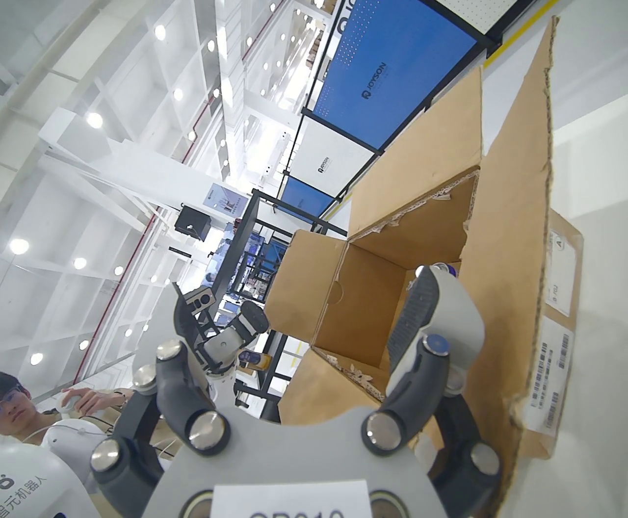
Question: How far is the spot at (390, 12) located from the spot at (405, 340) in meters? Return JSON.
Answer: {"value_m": 2.50}

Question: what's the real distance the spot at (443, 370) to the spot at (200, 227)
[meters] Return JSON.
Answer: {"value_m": 4.10}

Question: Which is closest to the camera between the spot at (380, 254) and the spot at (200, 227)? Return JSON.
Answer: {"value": "spot at (380, 254)"}

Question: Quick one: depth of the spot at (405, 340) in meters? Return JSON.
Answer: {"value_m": 0.09}

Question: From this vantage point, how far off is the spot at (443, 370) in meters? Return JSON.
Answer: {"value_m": 0.07}

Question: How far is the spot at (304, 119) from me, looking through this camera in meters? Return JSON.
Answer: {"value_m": 2.84}

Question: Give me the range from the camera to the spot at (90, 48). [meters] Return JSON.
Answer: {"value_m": 2.83}

